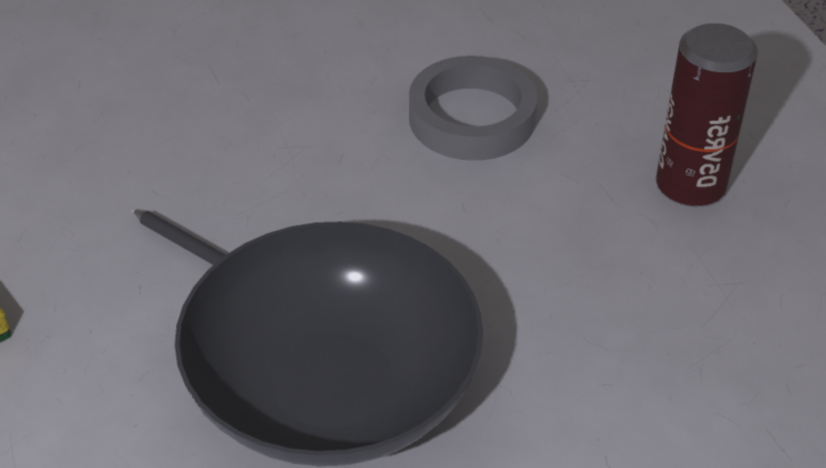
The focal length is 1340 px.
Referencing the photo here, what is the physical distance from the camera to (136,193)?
1.005 metres

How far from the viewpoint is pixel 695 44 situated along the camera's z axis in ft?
3.004

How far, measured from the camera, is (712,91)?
0.914 metres

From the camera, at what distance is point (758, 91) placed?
1.093m

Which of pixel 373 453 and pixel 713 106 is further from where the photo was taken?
pixel 713 106

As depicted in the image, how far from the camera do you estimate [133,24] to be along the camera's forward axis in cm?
115.6

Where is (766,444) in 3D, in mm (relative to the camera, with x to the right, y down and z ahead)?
(222, 132, 843)

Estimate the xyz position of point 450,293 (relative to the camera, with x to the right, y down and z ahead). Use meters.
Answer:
(0.025, 0.039, 0.880)

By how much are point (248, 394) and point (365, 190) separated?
21.1cm

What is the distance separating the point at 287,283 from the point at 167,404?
11.6 centimetres

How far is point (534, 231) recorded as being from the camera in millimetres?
977

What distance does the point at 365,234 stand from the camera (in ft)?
2.973

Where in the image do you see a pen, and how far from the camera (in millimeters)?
(178, 236), 958 millimeters

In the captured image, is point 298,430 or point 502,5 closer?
point 298,430

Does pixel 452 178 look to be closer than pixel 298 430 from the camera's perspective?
No

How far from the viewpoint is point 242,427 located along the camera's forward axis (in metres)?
0.828

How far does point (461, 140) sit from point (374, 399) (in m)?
0.244

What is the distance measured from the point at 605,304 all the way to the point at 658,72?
26.8 cm

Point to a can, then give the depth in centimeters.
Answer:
(705, 113), 92.8 centimeters
